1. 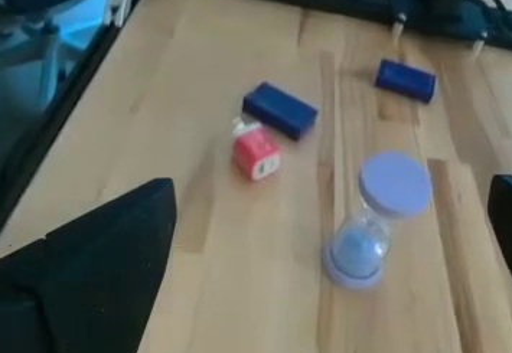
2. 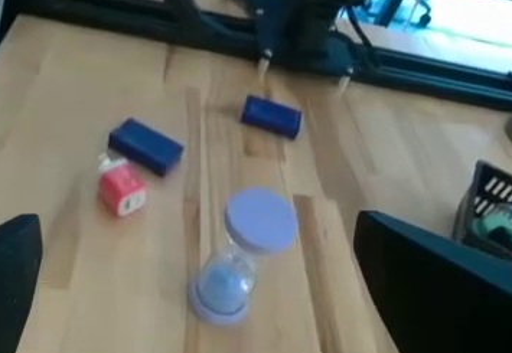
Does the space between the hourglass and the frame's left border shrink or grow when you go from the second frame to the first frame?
grow
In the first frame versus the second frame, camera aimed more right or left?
left
